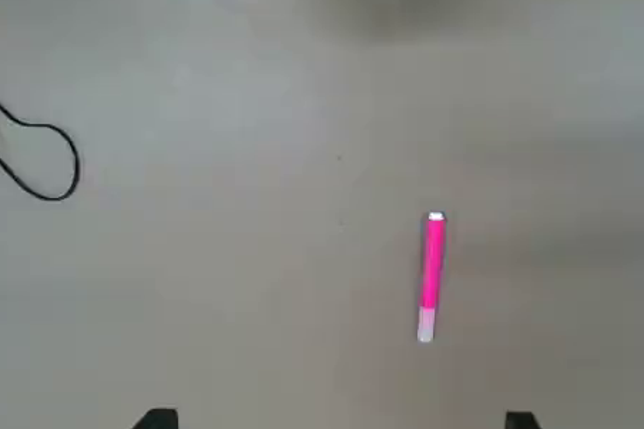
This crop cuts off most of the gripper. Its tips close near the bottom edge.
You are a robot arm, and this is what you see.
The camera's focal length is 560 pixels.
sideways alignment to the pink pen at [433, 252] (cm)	right by 6.0
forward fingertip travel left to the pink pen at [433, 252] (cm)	39.4
